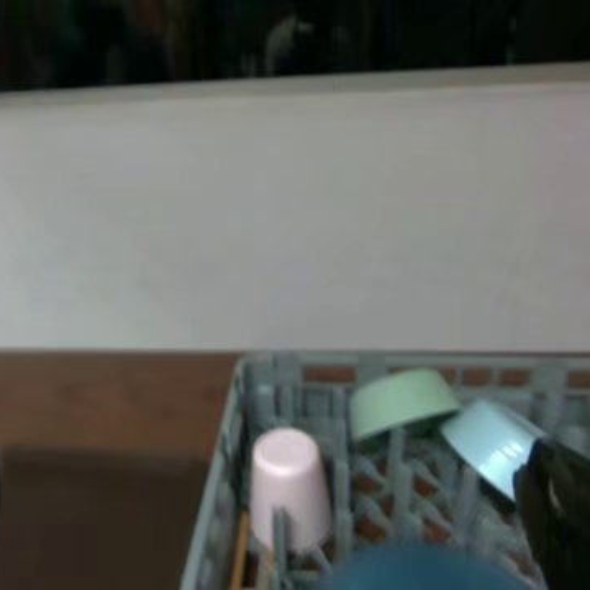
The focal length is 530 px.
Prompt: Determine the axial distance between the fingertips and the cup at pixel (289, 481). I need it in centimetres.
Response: Roughly 25.9 centimetres.

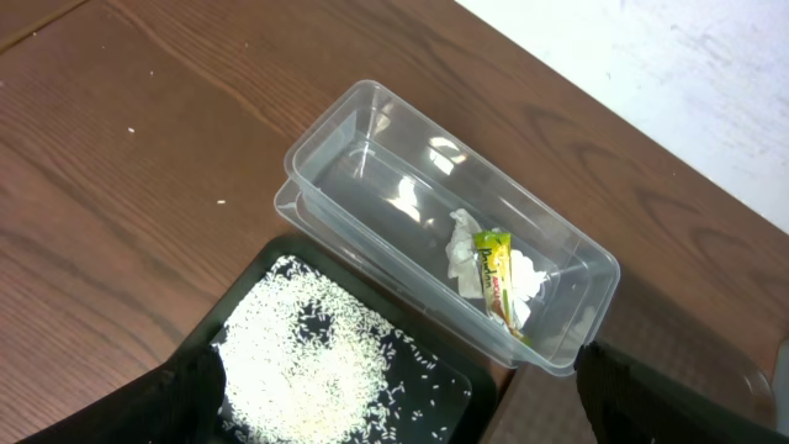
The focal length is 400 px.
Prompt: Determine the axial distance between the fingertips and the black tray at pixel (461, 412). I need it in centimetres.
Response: Roughly 21.1 centimetres.

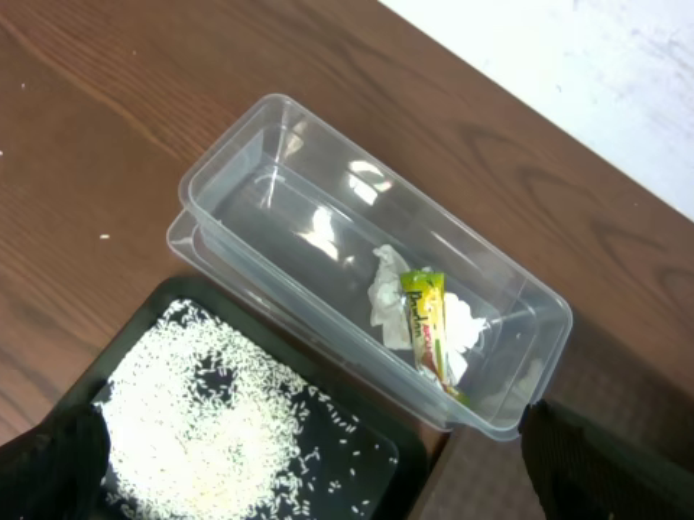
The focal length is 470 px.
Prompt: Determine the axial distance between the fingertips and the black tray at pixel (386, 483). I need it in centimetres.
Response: Roughly 21.1 centimetres.

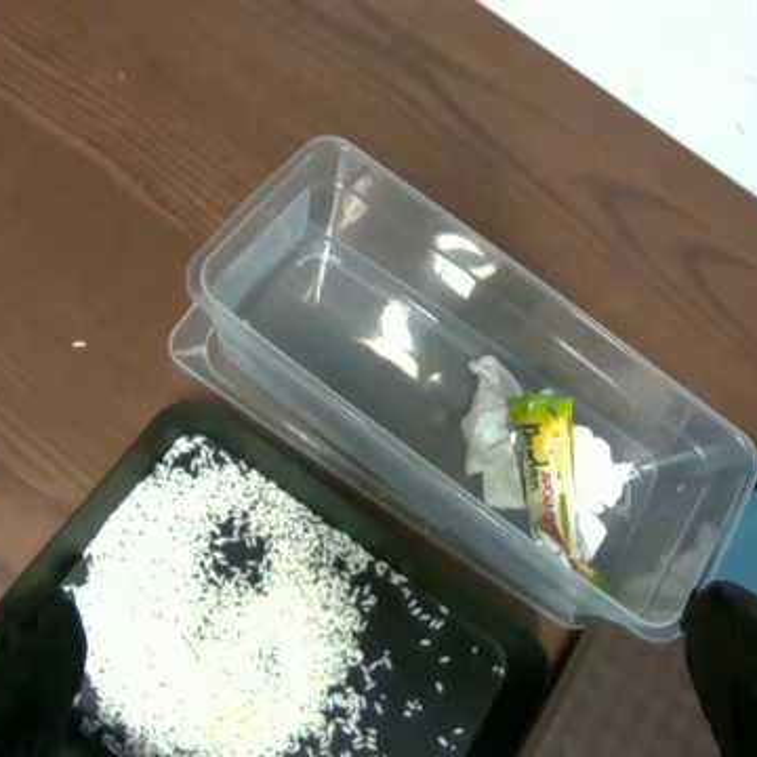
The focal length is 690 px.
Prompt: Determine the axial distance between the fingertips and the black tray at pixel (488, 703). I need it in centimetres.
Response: Roughly 21.1 centimetres.

